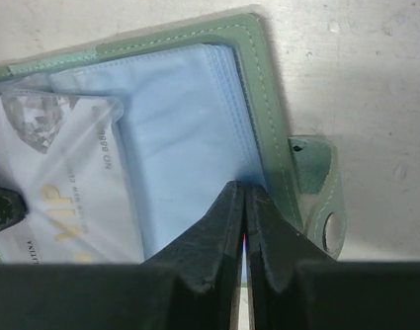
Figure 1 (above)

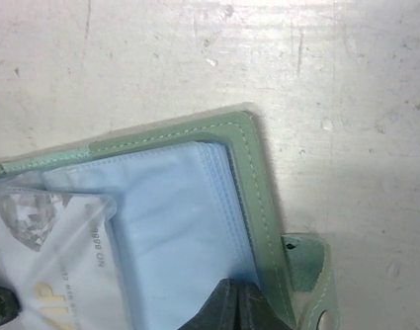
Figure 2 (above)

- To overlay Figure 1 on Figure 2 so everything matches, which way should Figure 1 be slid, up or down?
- Down.
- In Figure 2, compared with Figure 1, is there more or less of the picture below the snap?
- Less.
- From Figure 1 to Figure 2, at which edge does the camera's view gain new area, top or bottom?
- Top.
